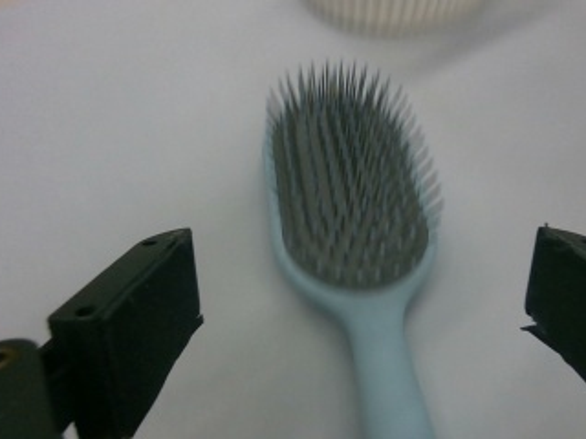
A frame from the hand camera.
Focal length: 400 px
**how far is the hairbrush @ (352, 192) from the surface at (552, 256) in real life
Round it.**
4 in

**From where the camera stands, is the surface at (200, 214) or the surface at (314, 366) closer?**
the surface at (314, 366)

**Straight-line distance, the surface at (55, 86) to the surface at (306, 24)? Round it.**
7 in

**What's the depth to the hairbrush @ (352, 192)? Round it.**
7 in

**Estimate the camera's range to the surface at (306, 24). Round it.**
11 in

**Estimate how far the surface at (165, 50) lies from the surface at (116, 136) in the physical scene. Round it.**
3 in

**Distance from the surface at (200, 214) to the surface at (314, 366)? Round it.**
4 in

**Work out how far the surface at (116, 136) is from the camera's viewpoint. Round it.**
9 in

